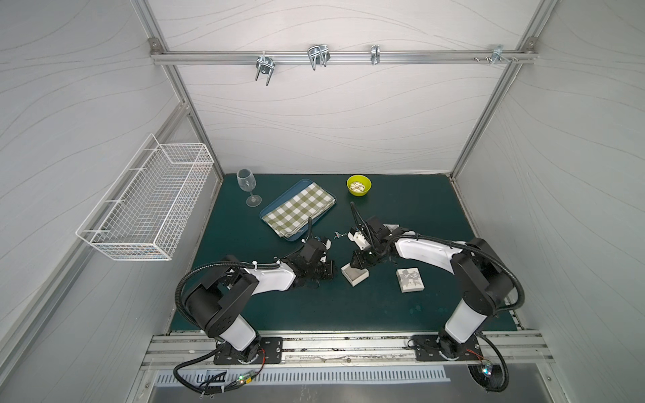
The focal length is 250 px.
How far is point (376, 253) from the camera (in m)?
0.766
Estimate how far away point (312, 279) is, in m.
0.781
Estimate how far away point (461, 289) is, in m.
0.506
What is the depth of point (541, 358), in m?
0.748
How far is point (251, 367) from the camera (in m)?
0.720
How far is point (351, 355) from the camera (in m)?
0.746
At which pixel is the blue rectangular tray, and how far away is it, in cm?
(286, 197), 114.1 cm
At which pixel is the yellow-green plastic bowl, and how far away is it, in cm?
(366, 181), 116.2 cm
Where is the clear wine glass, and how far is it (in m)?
(246, 179), 0.997 m
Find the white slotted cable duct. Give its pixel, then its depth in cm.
(206, 378), 73.1 cm
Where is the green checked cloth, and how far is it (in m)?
(293, 215), 1.077 m
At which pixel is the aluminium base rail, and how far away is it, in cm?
(164, 352), 76.4 cm
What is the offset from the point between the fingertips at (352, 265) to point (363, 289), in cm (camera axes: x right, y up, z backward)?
3.6, -7.9, 2.5
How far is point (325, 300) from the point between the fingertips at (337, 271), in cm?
10.8
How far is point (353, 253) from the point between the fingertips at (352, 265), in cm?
11.4
